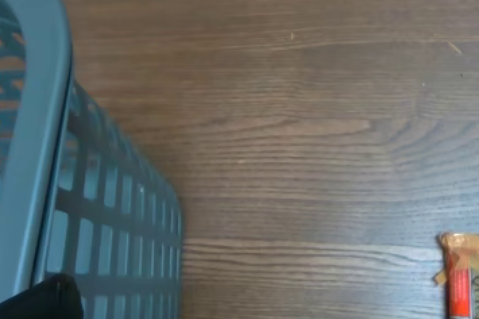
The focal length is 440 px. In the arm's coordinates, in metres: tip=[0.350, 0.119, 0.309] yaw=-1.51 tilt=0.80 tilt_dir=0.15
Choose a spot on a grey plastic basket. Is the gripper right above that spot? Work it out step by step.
Grey plastic basket: at (20, 195)
Going straight down, the gripper lands at: (332, 300)
Gap right in the image: about -0.098 m
Gap up in the image: about 0.032 m
Image right, in the arm's axes = (cos(yaw), sin(yaw)) = (cos(-1.51), sin(-1.51)) = (0.061, -0.998)
Image up, in the arm's axes = (-sin(yaw), cos(yaw)) = (0.998, 0.061)
Move = gap right * image right + gap up * image up = -0.098 * (0.061, -0.998) + 0.032 * (0.998, 0.061) = (0.026, 0.100) m
New position = tip + move = (0.350, 0.119) + (0.026, 0.100) = (0.376, 0.219) m
Distance to move = sqrt(0.026^2 + 0.100^2) = 0.103 m
Lined up (within 0.02 m)? 0.103 >= 0.02, so no
